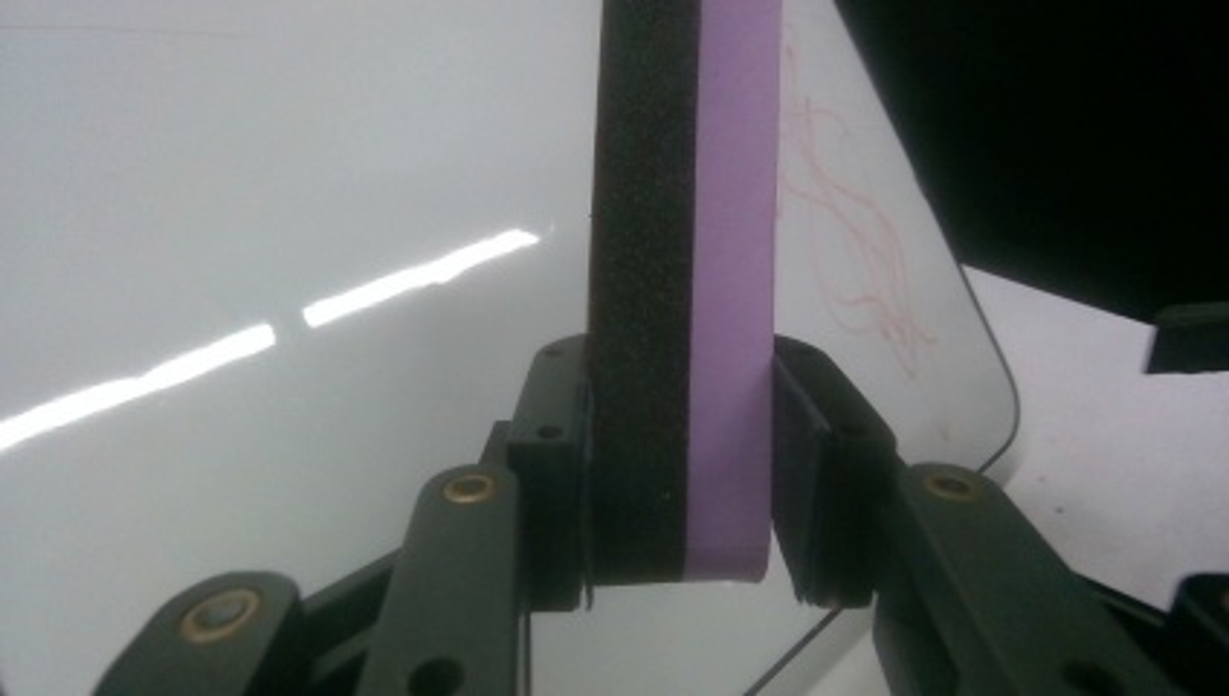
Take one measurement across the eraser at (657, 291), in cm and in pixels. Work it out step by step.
Actual size ≈ 2.6 cm
Edge pixels: (590, 290), (773, 294)
Size in pixels = √((773 − 590)² + (294 − 290)²) = 183 px
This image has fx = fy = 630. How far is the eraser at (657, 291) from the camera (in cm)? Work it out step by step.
Distance = focal length × actual size ÷ size in pixels = 630 × 2.6 ÷ 183 = 9.0 cm
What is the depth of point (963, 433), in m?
0.307
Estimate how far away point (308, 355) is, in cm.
17.9
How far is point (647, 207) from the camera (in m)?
0.089
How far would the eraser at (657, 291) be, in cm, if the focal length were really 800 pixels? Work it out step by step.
Distance = focal length × actual size ÷ size in pixels = 800 × 2.6 ÷ 183 = 11.4 cm
